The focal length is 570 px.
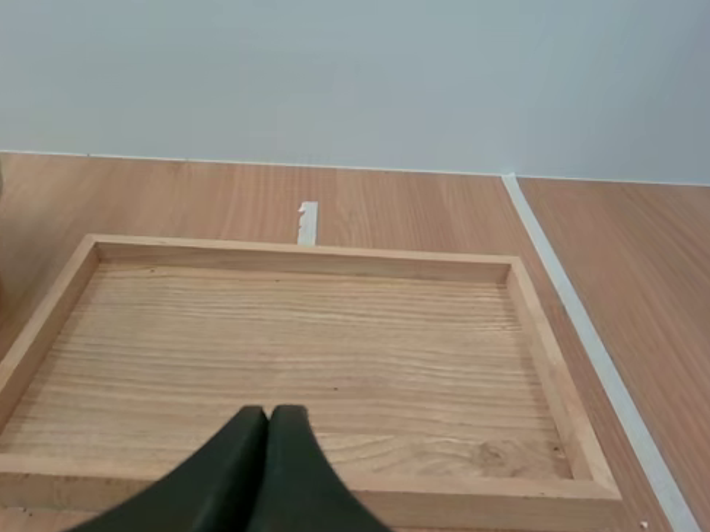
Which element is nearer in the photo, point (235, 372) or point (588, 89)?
point (235, 372)

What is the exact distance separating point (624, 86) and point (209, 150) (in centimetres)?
32.7

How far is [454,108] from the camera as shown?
442 millimetres

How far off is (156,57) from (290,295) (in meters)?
0.221

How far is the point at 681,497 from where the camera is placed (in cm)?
24.4

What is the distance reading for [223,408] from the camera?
25.5cm

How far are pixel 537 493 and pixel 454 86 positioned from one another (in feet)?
1.021

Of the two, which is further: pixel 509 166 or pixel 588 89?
pixel 509 166

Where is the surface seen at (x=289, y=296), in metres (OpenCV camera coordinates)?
(-0.038, 0.018, 0.321)

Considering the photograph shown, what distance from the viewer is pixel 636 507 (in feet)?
0.779

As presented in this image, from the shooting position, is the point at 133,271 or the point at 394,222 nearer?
the point at 133,271

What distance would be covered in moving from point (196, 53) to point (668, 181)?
0.399 metres

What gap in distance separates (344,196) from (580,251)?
0.174 meters

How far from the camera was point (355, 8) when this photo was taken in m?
0.394

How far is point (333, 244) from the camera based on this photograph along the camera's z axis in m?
0.382

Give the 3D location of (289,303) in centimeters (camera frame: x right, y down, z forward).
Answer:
(-3.7, 2.1, 31.6)

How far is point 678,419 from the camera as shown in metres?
0.279

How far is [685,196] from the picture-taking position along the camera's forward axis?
47.3 cm

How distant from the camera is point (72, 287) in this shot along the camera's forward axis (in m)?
0.298

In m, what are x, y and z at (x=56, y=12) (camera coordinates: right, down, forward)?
(-0.210, -0.178, 0.390)

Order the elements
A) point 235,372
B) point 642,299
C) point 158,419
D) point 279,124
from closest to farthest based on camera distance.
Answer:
point 158,419 < point 235,372 < point 642,299 < point 279,124

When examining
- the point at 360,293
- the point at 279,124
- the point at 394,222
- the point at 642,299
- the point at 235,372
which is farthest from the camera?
the point at 279,124

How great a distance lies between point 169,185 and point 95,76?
0.098 m
